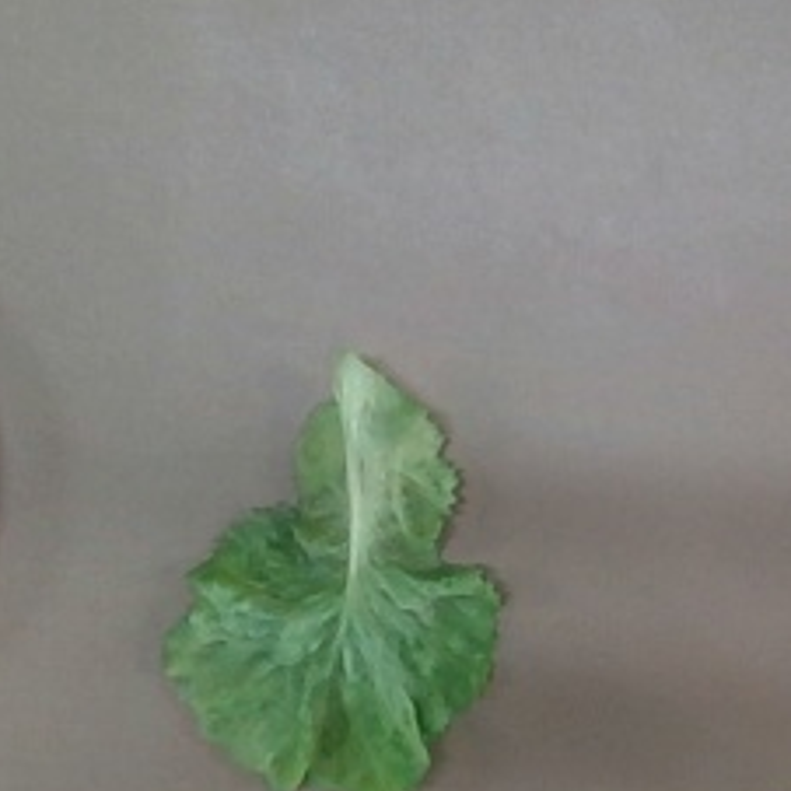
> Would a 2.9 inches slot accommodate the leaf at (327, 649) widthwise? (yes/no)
No
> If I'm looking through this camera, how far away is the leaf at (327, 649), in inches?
20.0
